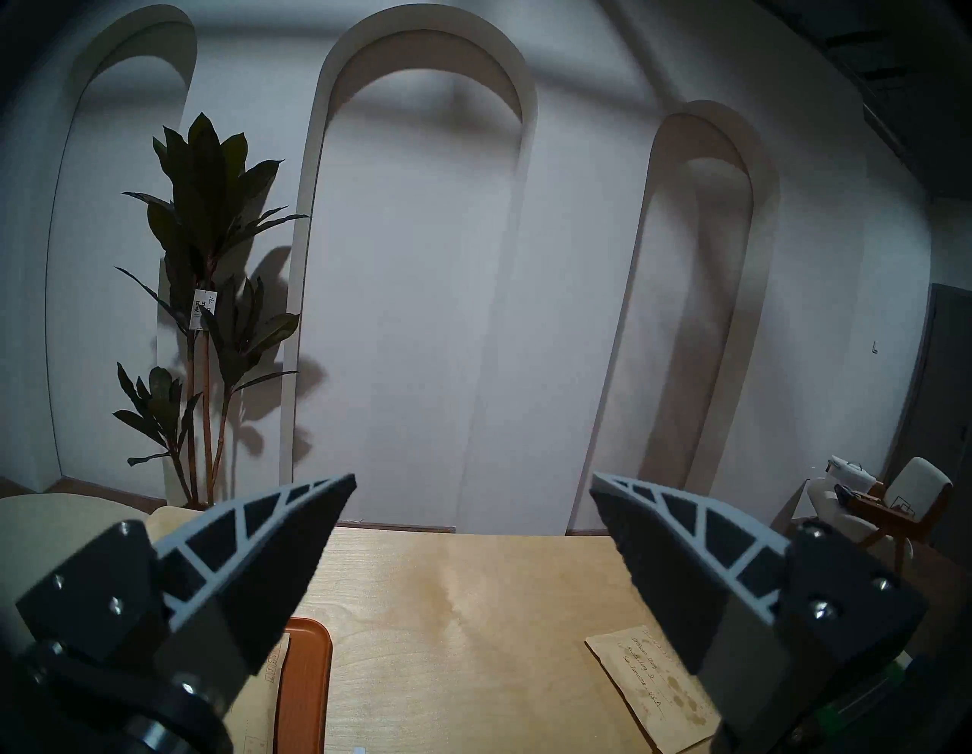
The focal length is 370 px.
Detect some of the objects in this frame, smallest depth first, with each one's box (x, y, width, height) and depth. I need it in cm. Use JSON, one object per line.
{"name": "orange tray", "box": [274, 617, 59, 137], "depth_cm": 27.3}
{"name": "brown paper envelope", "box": [585, 626, 135, 128], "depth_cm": 32.0}
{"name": "green potted plant", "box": [118, 113, 190, 394], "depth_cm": 91.4}
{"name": "green potted plant", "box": [114, 363, 87, 145], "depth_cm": 94.8}

